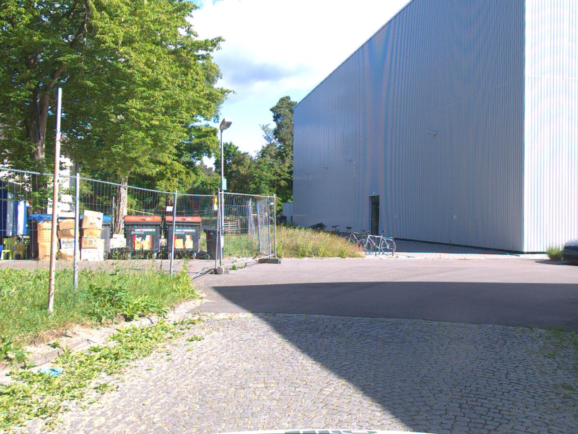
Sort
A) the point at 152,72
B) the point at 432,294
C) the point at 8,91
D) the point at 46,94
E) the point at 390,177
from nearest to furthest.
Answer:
1. the point at 432,294
2. the point at 152,72
3. the point at 8,91
4. the point at 46,94
5. the point at 390,177

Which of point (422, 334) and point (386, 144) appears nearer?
point (422, 334)

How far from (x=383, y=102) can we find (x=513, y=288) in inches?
1189

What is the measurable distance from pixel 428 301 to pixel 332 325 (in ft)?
9.44

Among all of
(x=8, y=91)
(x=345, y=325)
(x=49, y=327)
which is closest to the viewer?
(x=49, y=327)

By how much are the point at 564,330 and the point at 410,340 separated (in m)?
2.40

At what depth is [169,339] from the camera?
726 centimetres

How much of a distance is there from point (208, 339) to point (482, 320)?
407 cm

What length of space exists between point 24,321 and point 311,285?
6.83m

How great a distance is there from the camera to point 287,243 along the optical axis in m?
22.4

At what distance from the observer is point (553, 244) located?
22.2 meters

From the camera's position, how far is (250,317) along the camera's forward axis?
8.66 meters

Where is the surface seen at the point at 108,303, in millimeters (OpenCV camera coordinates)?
(-2483, 1131, 8068)

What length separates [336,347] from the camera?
6773mm

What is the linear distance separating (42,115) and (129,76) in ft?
10.7

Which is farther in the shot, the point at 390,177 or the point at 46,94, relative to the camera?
the point at 390,177

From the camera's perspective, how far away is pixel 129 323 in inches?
319

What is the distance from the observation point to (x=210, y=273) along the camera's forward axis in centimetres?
1501

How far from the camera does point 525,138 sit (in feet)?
80.4

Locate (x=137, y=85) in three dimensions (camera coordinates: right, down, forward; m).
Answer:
(-5.06, -4.19, 19.62)

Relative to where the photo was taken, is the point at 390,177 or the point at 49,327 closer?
the point at 49,327

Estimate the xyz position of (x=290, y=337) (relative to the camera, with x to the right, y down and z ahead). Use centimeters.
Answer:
(2, 145, 741)

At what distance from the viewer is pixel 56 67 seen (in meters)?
18.3
